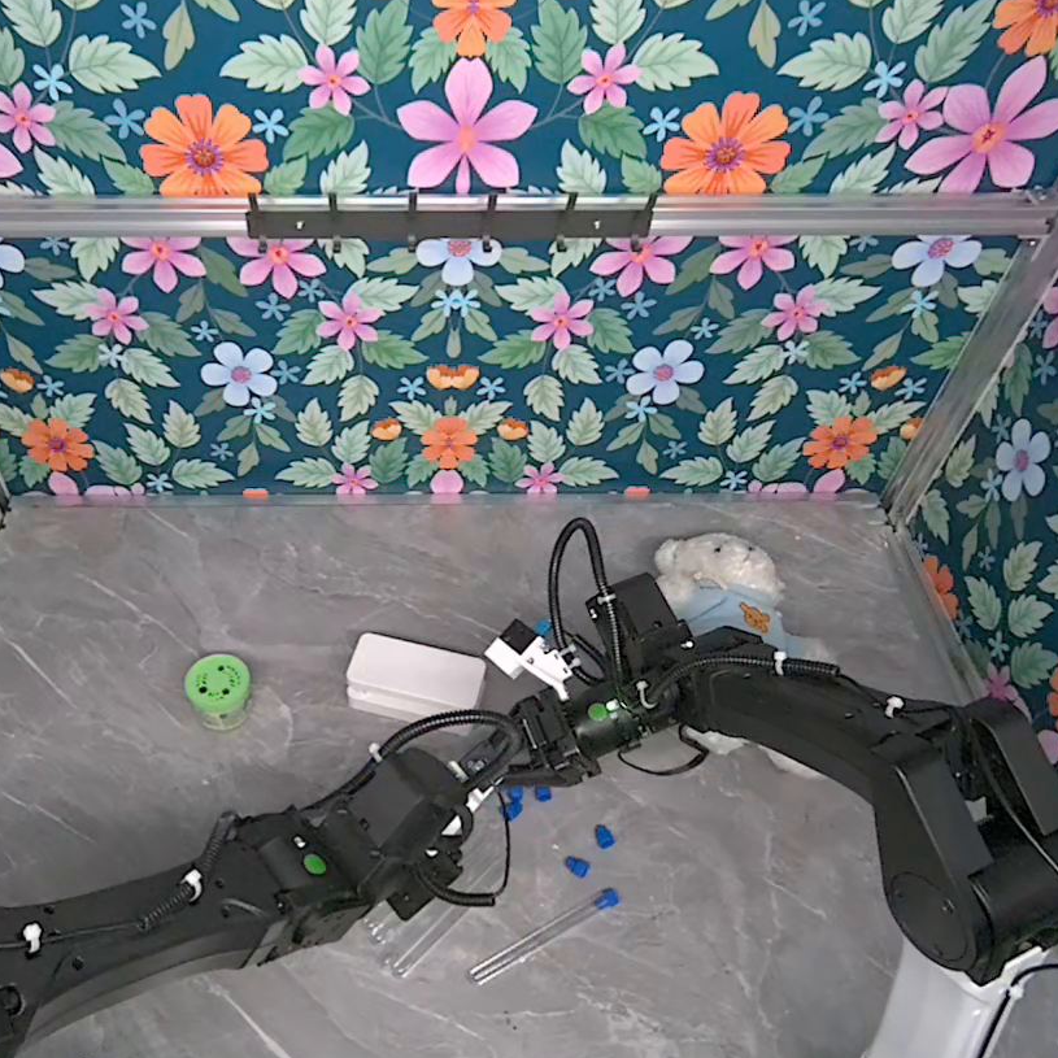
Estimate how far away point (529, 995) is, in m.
0.85
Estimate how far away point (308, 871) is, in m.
0.60
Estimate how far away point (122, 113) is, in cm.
88.3
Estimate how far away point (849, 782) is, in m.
0.56
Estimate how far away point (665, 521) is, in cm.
122.3
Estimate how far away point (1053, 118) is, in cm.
89.3
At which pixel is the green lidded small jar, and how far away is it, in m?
(217, 686), 0.993 m
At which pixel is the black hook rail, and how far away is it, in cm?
(412, 220), 93.8 cm
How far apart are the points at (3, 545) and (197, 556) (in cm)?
25.9
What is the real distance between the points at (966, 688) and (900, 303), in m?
0.45
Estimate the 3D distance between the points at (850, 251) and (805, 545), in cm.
35.7
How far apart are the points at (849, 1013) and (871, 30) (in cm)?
86.2
